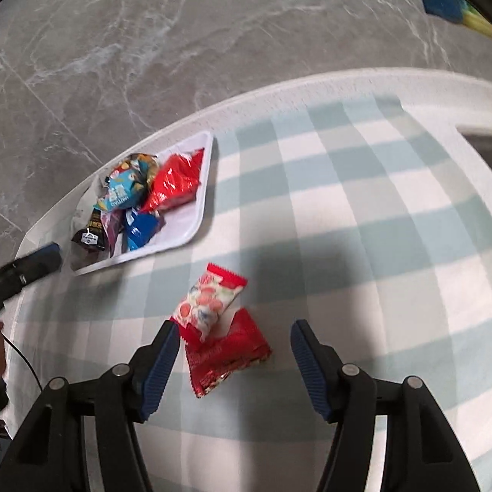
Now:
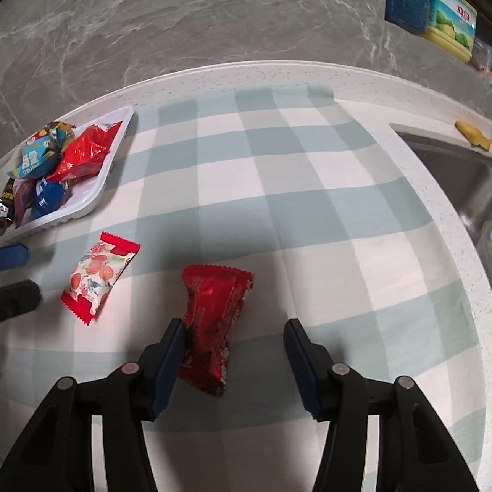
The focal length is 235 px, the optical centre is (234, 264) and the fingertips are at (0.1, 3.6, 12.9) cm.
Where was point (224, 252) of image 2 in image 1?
[324, 284]
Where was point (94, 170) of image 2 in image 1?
[186, 200]
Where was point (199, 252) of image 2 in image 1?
[302, 286]
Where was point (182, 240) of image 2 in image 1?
[284, 273]
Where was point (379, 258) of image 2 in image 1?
[457, 284]
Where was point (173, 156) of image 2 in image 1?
[263, 184]
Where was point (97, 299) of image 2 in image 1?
[206, 329]
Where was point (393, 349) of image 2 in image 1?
[463, 371]
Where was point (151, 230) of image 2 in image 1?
[254, 262]
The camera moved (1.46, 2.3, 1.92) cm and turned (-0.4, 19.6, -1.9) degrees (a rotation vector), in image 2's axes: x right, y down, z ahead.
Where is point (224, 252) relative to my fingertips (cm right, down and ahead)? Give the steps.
Same point in image 1: (324, 284)
Lens distortion: small
Corrected for the turn = (324, 284) rotated by (0.4, -19.6, 1.9) degrees = (239, 283)
Disparity in y = 283 - 252 = 31 px
Pixels from centre = 283 - 264 = 19 px
Depth = (focal length · move down - pixels from centre · move ahead) / disparity = (235 · 2.3 - 19 · 1.92) / 31 = (540.5 - 36.48) / 31 = 504.02 / 31 = 16.3 cm
Right of the camera = (x - centre x) · depth / focal length = (224 - 234) · 16.3 / 235 = -0.7 cm
Down from the camera = (y - centre y) · depth / focal length = (252 - 264) · 16.3 / 235 = -0.8 cm
Offset = (right, down, depth) - fingertips = (-0.7, -0.8, 16.3) - (0.1, 3.6, 12.9) = (-0.8, -4.4, 3.4) cm
Would the fingertips close on that exact spot? no
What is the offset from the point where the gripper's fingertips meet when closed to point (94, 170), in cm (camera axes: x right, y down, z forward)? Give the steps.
Same point in image 1: (186, 200)
Lens distortion: too large to triangulate
Depth by eye ≈ 20.1 cm
Right of the camera ≈ -14.7 cm
Down from the camera ≈ -9.8 cm
Offset = (right, down, depth) - fingertips = (-14.7, -9.8, 20.1) - (0.1, 3.6, 12.9) = (-14.8, -13.4, 7.2) cm
Would the fingertips close on that exact spot? no
